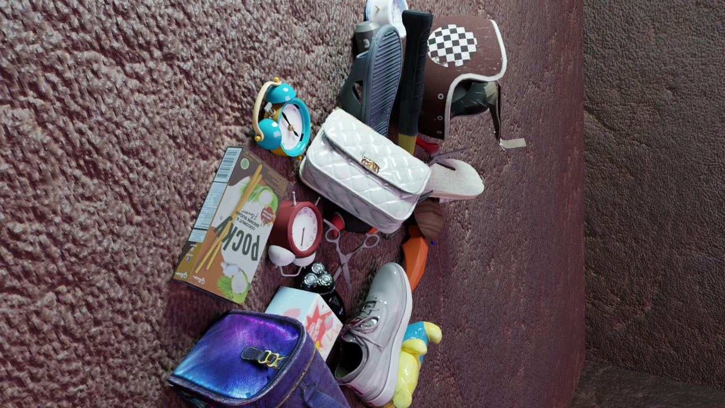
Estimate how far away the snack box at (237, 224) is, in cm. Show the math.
Edges: (260, 159), (206, 292)
Actual size parallel to the image plane ≈ 19.1 cm
Size in the image = sqrt((260 - 206)^2 + (292 - 159)^2) = 144 px
Focal length ≈ 520 px
Distance from the camera = focal length * actual size / size in the image = 520 * 19.1 / 144 = 69.0 cm
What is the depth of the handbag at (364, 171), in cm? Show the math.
Edges: (311, 141), (414, 208)
Actual size parallel to the image plane ≈ 19.4 cm
Size in the image = sqrt((414 - 311)^2 + (208 - 141)^2) = 123 px
Distance from the camera = focal length * actual size / size in the image = 520 * 19.4 / 123 = 82.0 cm
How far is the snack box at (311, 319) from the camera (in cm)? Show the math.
Edges: (276, 291), (336, 339)
Actual size parallel to the image plane ≈ 11.5 cm
Size in the image = sqrt((336 - 276)^2 + (339 - 291)^2) = 77 px
Distance from the camera = focal length * actual size / size in the image = 520 * 11.5 / 77 = 77.7 cm
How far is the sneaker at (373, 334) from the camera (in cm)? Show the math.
Edges: (393, 262), (364, 402)
Actual size parallel to the image plane ≈ 26.0 cm
Size in the image = sqrt((393 - 364)^2 + (402 - 262)^2) = 143 px
Distance from the camera = focal length * actual size / size in the image = 520 * 26.0 / 143 = 94.5 cm
